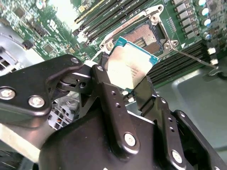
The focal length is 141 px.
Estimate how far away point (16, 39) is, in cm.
22.8
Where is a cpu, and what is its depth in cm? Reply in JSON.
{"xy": [130, 65], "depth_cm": 14.2}
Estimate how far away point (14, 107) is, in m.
0.055
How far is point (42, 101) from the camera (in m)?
0.064
